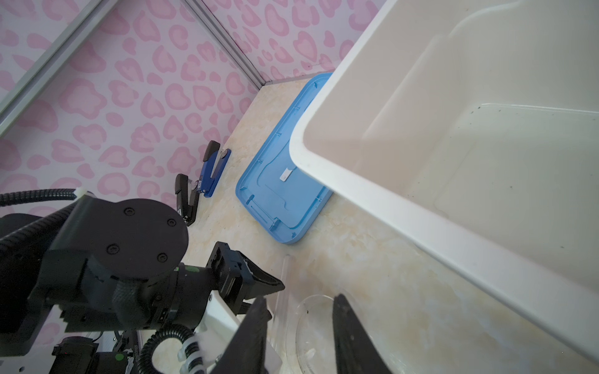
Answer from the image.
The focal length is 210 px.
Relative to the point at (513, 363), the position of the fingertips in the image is higher.
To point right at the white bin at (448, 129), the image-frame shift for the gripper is up.
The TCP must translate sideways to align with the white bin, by 19 cm right.
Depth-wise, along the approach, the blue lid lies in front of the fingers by 29 cm.
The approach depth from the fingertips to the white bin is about 20 cm.
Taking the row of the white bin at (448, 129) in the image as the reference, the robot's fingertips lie below it.
